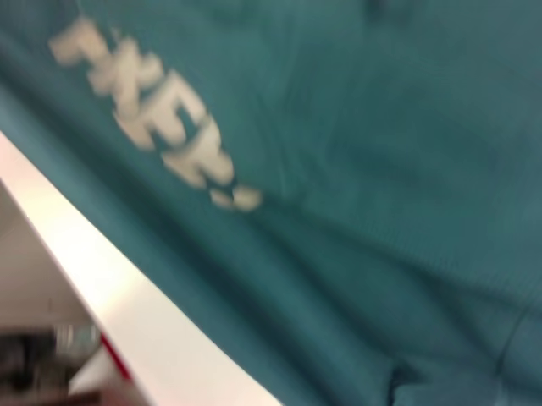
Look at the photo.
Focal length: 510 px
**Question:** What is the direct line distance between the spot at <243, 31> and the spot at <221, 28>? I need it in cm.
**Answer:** Approximately 1.5 cm

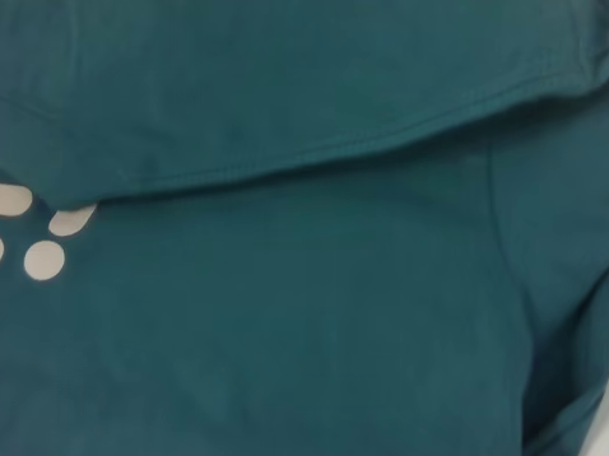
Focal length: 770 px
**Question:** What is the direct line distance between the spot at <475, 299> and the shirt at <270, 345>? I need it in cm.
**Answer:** Approximately 6.4 cm

